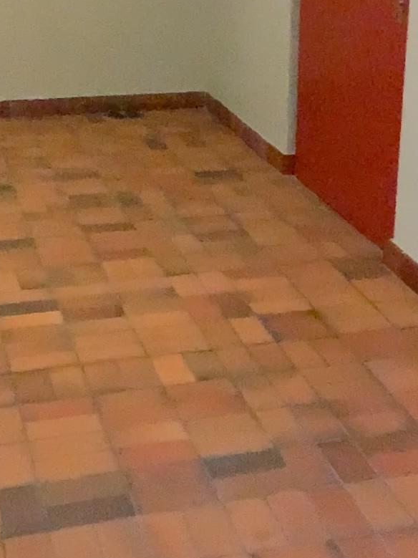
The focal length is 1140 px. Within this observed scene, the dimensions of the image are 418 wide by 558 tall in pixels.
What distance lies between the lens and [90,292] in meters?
3.87

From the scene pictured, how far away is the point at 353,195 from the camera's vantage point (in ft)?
14.7

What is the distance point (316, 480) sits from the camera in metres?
2.79

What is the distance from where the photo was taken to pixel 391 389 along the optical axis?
10.7ft

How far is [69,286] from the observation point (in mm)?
3913

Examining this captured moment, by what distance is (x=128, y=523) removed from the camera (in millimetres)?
2624

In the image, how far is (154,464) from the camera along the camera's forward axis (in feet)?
9.40

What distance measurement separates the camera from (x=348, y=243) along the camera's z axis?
435cm
